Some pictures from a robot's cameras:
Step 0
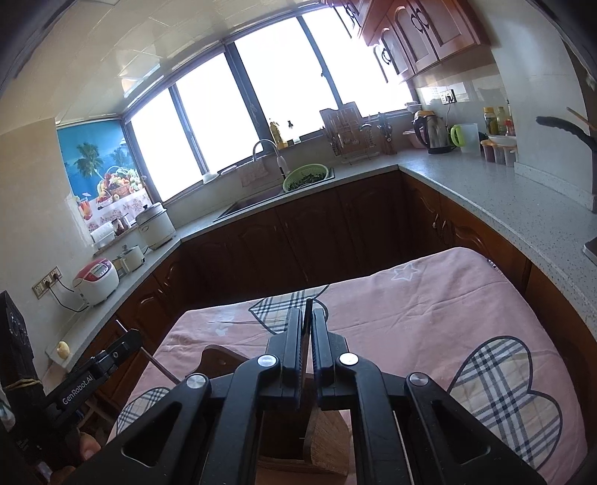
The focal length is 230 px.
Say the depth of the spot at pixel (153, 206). About 4.7 feet
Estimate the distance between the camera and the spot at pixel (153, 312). About 3.4 feet
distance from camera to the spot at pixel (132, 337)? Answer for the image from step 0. About 0.5 feet
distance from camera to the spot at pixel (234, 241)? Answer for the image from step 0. About 4.5 feet
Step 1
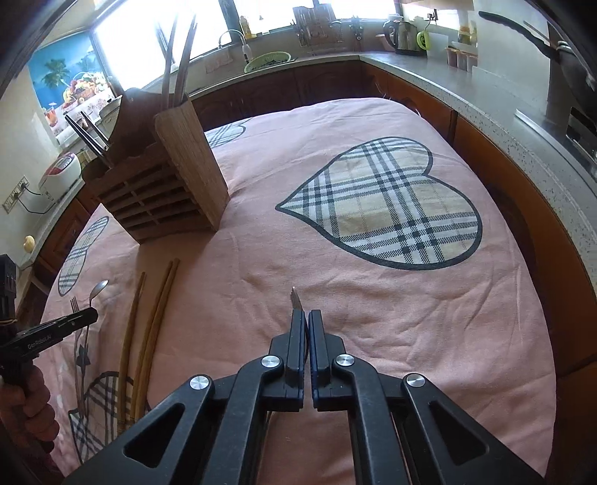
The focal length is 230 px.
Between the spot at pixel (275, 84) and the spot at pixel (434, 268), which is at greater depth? The spot at pixel (275, 84)
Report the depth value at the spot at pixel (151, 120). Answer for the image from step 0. About 5.3 feet
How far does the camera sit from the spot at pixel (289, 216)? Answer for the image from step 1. About 0.7 feet
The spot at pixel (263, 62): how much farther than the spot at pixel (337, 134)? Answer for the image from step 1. About 2.6 feet
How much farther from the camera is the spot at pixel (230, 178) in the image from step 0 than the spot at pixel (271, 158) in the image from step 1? 4.7 feet
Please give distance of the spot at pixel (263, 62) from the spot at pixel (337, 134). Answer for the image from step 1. About 4.5 feet
